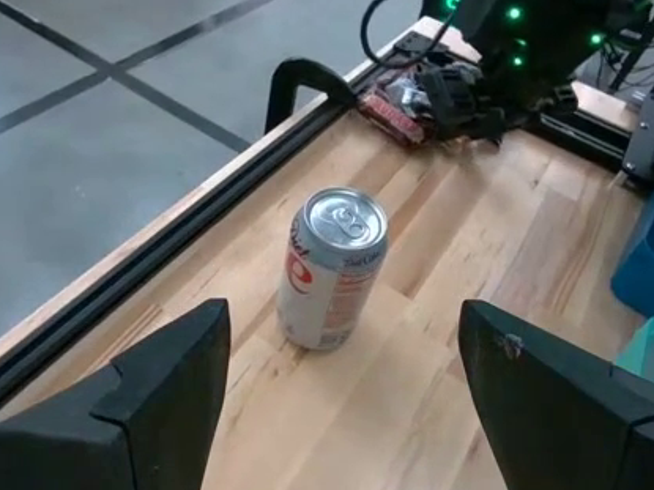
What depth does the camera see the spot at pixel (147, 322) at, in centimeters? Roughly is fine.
39

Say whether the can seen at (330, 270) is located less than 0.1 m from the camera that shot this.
No

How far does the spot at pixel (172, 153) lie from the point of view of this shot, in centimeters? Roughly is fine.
180

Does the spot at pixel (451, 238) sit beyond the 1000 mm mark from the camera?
No

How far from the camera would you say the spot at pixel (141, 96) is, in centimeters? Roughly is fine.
200

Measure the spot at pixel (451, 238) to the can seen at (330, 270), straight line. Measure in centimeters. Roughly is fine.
22

